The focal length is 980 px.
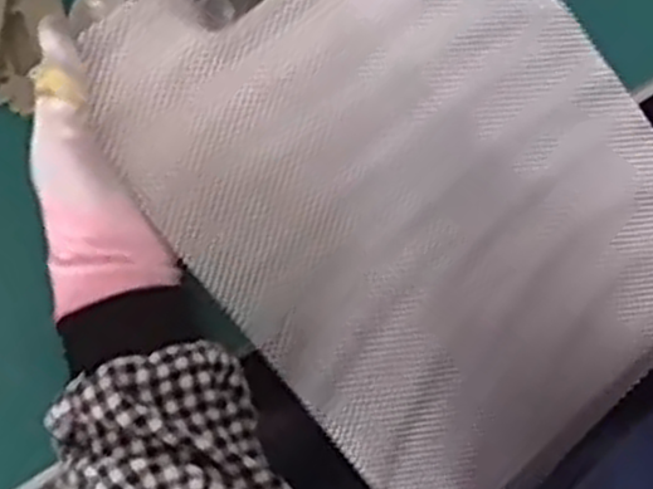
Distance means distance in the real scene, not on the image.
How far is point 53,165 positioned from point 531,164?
257 millimetres

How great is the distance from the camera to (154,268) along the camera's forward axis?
49.8cm

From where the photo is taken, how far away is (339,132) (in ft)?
1.727

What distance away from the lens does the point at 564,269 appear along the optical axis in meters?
0.559

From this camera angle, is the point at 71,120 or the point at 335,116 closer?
the point at 71,120

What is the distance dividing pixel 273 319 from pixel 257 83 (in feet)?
0.410

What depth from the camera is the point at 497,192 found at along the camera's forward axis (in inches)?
21.57

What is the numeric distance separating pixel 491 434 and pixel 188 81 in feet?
0.838

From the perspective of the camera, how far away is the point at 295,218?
52.4cm

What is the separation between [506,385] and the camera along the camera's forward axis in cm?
55.6

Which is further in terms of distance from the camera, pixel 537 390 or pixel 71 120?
pixel 537 390

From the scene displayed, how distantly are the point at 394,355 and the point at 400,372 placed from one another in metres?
0.011

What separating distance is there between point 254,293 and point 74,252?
9.3 cm

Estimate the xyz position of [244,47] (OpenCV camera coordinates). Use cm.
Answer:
(-4.3, -10.4, 51.2)

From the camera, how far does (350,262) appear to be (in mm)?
535

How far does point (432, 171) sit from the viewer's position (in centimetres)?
54.0

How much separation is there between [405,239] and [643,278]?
14.5cm

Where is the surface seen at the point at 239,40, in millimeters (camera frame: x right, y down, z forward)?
(-45, -108, 512)

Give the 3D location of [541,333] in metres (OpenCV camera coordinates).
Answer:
(0.124, 0.051, 0.560)

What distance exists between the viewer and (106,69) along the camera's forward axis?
19.29 inches

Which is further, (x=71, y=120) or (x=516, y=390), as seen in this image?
(x=516, y=390)
